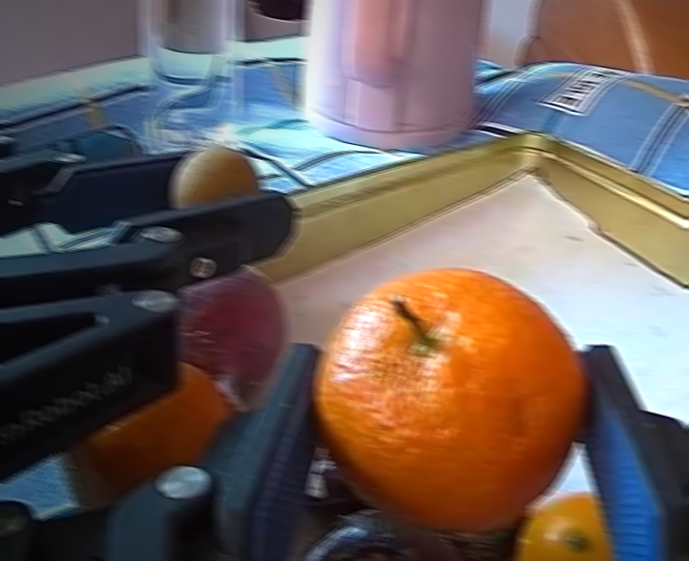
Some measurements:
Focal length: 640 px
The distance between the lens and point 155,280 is 5.1 in.
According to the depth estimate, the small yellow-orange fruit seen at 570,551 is 5.7 in from the camera.
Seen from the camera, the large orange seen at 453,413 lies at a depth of 3.7 in.
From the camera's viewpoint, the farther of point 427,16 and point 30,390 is point 427,16.
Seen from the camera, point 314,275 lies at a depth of 11.7 in.
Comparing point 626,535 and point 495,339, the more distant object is point 495,339.
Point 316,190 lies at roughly 10.9 in from the camera.
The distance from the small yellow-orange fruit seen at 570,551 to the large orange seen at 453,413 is 3.2 in.
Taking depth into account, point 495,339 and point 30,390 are 2.9 in apart.
